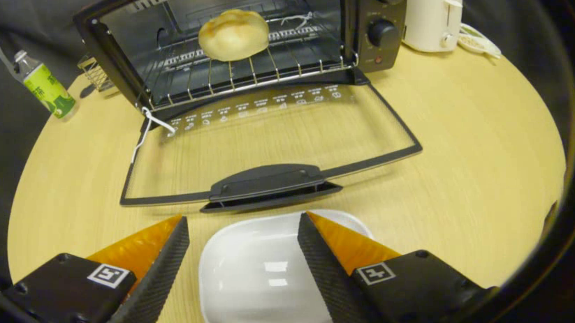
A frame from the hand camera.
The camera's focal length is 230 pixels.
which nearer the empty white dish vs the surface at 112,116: The empty white dish
